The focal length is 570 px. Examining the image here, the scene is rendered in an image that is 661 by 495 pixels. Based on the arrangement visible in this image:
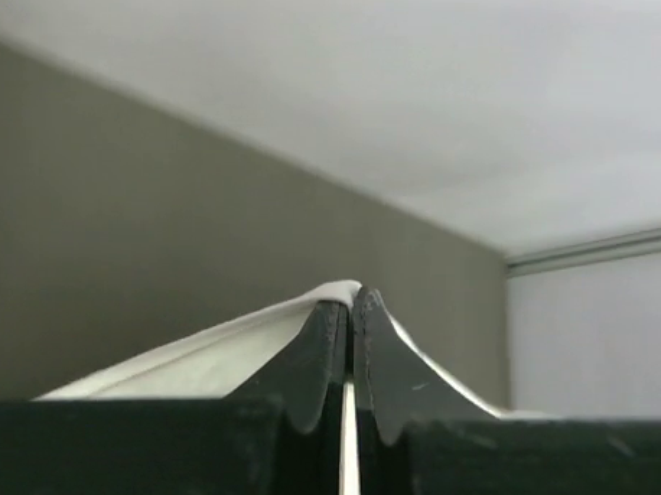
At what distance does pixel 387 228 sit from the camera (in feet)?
2.634

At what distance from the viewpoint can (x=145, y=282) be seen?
0.546 metres

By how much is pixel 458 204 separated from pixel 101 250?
0.502 m

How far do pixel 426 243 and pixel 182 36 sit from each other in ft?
1.637

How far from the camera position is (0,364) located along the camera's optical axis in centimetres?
45.5

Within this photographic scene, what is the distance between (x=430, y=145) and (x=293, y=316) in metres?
0.480

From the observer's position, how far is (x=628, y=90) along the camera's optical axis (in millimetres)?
516

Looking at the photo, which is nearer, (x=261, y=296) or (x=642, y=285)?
(x=261, y=296)

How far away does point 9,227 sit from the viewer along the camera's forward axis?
0.475 meters

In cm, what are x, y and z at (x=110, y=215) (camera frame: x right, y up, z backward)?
(-20.7, 3.1, -53.5)

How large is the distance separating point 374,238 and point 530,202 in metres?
0.233

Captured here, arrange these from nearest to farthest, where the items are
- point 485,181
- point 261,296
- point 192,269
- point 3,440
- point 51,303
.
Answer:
point 3,440 → point 51,303 → point 192,269 → point 261,296 → point 485,181

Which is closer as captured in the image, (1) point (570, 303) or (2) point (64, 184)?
(2) point (64, 184)

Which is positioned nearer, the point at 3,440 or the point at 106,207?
the point at 3,440

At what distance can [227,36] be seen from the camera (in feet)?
1.561

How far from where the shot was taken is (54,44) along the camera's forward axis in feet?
1.634

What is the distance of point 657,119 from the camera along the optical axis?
1.845 ft

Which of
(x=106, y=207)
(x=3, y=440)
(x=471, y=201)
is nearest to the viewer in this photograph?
(x=3, y=440)

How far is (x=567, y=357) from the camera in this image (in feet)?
3.040

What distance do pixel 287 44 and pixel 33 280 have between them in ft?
0.966

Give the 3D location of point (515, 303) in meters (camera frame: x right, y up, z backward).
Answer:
(0.336, -0.101, -1.017)

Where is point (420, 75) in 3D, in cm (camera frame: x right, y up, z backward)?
(8.4, 16.0, -51.5)

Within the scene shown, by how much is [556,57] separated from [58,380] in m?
0.507
